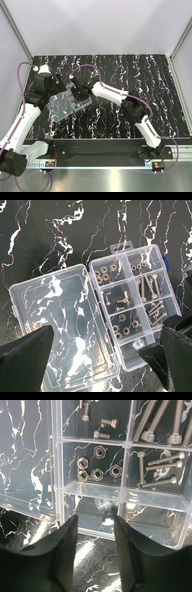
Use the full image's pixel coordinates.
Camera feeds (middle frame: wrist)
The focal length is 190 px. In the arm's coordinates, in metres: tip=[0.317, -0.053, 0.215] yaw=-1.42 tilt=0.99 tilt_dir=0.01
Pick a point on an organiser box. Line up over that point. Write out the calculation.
Organiser box: at (121, 248)
Going straight down, the gripper lands at: (84, 329)
Gap right in the picture ≈ 0.068 m
Gap up in the picture ≈ 0.159 m
Picture right, in the arm's axes = (cos(yaw), sin(yaw)) = (cos(-1.42), sin(-1.42)) = (0.150, -0.989)
Picture up, in the arm's axes = (-sin(yaw), cos(yaw)) = (0.989, 0.150)
Move = gap right × picture right + gap up × picture up = 0.068 × (0.150, -0.989) + 0.159 × (0.989, 0.150) = (0.167, -0.043) m
Target = tip + move = (0.317, -0.053) + (0.167, -0.043) = (0.484, -0.096) m
Distance to move = √(0.167² + (-0.043)²) = 0.172 m
Lined up to begin with (within 0.02 m)? 0.172 ≥ 0.02, so no
